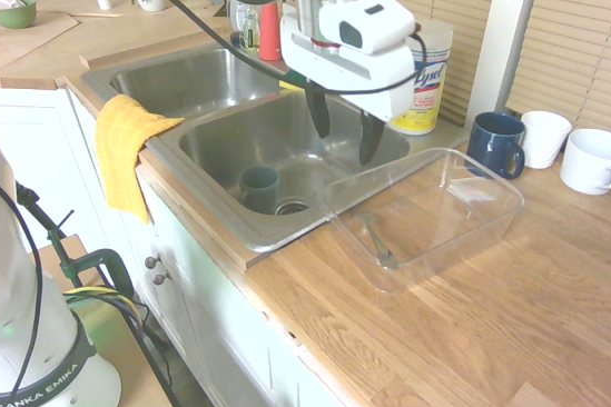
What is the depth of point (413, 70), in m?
0.447
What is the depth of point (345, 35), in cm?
42.9
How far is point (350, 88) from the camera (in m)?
0.491
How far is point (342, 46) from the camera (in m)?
0.449
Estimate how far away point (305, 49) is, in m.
0.529
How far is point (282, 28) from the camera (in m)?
0.549
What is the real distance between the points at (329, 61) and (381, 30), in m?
0.099
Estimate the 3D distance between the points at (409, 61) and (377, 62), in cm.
3.8
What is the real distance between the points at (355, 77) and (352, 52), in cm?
3.6
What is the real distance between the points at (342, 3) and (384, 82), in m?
0.086
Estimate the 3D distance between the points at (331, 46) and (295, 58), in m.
0.097
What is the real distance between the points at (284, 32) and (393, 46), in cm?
17.1
